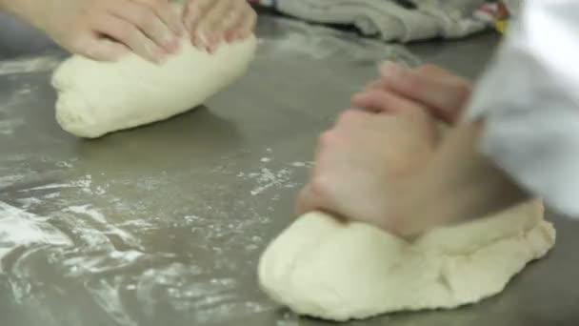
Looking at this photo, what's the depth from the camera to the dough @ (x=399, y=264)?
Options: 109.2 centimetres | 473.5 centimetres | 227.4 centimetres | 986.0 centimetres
109.2 centimetres
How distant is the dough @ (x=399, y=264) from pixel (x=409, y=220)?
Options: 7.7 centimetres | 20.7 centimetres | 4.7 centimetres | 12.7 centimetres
7.7 centimetres
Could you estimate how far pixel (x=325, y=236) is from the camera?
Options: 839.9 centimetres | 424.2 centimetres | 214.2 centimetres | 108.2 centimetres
108.2 centimetres
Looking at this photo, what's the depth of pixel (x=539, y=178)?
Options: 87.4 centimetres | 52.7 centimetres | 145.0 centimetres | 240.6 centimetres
87.4 centimetres
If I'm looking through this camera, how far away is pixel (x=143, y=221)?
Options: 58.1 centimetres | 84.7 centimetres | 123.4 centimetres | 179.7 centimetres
123.4 centimetres
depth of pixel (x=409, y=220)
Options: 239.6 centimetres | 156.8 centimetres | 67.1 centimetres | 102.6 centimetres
102.6 centimetres
